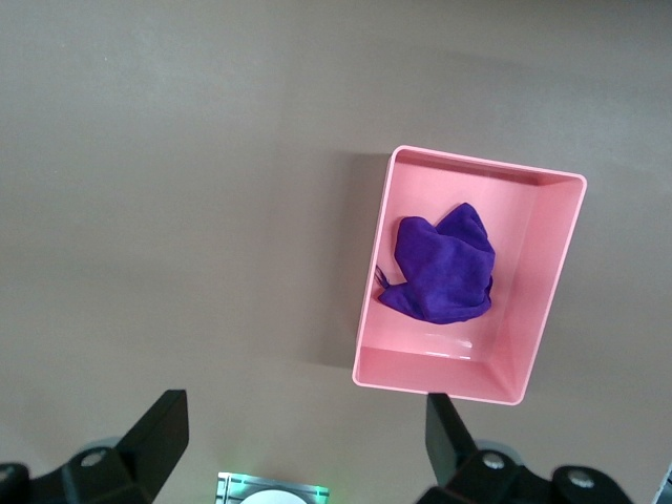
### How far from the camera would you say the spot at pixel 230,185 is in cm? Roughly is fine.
58

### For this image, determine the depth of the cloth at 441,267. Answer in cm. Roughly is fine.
57

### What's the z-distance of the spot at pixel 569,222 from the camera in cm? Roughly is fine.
51

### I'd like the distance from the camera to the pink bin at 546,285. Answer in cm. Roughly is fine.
55

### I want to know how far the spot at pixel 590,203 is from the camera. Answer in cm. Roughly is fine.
59

